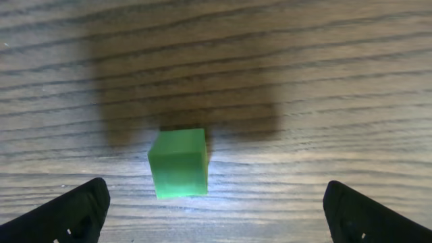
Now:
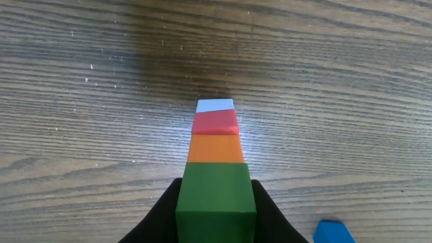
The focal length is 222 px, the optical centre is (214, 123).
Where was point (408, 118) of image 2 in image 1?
out of view
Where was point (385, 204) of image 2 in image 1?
out of view
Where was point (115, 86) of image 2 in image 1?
out of view
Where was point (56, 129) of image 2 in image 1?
out of view
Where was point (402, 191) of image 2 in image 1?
out of view
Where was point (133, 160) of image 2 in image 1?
out of view
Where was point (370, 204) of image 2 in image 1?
out of view
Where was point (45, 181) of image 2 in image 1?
out of view
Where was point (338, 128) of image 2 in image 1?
out of view
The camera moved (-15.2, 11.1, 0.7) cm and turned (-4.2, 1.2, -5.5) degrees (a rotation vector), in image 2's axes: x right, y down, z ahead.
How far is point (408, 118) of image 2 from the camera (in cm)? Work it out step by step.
Same point in image 1: out of view, so can't triangulate
Depth ≈ 17.4 cm
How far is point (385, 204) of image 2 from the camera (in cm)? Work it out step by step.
Same point in image 1: out of view, so can't triangulate
Depth ≈ 21.0 cm
